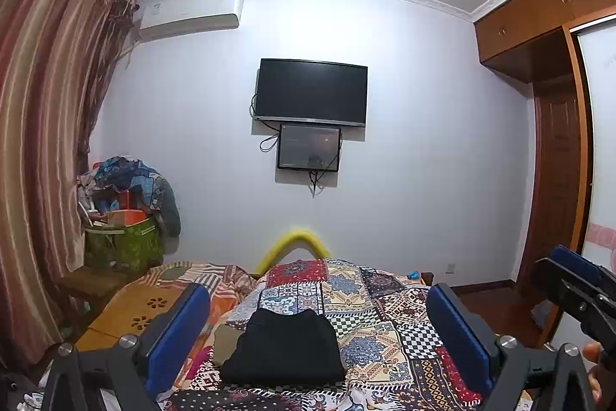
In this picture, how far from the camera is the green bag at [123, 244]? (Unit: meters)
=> 1.236 m, roughly.
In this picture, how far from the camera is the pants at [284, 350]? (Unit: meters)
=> 0.516 m, roughly.
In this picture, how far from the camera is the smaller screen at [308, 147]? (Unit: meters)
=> 1.632 m, roughly.
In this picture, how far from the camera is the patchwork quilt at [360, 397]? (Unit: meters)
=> 0.410 m, roughly.
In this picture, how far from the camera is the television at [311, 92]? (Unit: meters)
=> 1.569 m, roughly.
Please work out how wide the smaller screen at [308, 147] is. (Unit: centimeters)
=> Roughly 38.7 cm.
